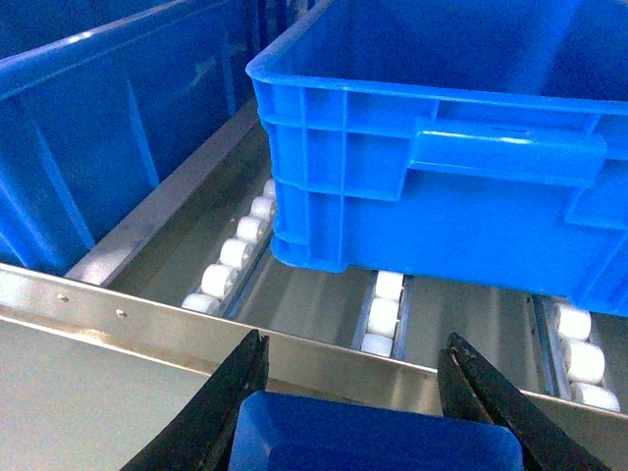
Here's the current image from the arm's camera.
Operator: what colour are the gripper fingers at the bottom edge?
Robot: The gripper fingers are black.
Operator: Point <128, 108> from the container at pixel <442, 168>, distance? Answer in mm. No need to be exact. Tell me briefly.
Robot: About 286 mm apart.
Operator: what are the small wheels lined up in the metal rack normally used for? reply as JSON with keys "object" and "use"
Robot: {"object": "roller wheels", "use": "letting bins slide along the rack easily"}
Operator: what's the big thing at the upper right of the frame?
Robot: a plastic storage bin
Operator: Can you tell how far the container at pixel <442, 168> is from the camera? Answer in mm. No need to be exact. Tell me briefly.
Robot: Estimated at 232 mm.
